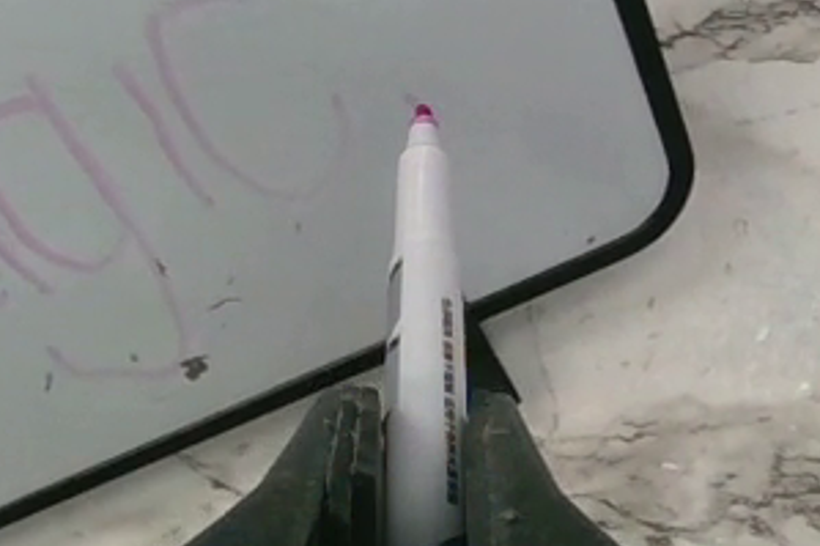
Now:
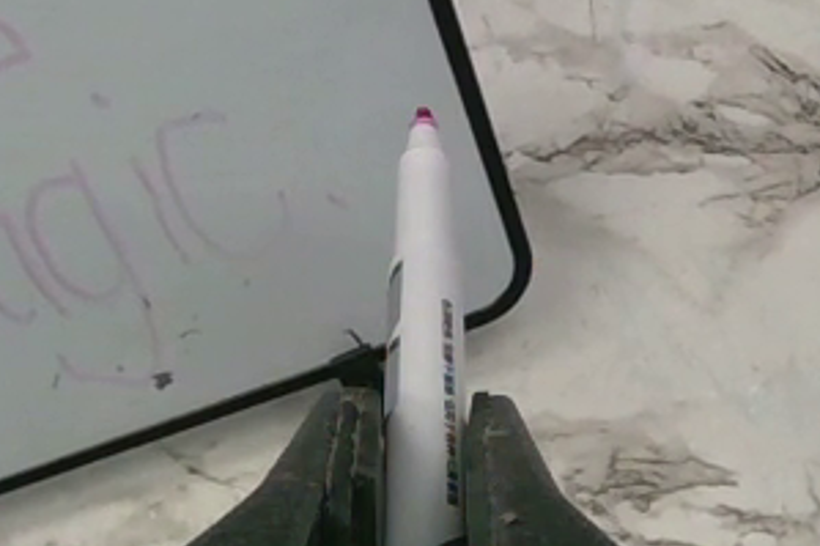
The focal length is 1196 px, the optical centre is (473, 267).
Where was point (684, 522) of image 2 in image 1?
out of view
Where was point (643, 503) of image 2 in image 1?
out of view
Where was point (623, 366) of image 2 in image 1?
[787, 329]
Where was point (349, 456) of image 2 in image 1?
on the gripper
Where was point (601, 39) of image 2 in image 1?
out of view
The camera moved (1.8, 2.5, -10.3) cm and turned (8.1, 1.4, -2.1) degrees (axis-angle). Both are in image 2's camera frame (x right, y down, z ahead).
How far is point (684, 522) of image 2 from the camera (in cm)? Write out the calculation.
Match in image 1: out of view, so can't triangulate
Estimated depth ≈ 36.2 cm
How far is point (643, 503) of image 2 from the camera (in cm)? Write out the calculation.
Match in image 1: out of view, so can't triangulate
Estimated depth ≈ 36.6 cm
